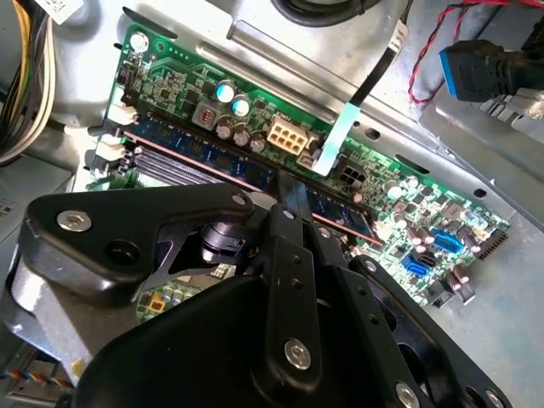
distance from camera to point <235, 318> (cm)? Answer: Maybe 7.3 centimeters.
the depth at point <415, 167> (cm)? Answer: It's 19.6 centimeters away.
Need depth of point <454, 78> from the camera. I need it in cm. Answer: 14.0 centimeters or so.
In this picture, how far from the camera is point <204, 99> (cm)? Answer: About 16.4 centimeters.
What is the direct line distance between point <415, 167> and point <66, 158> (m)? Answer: Roughly 0.201 meters.
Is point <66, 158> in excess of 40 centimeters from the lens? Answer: no
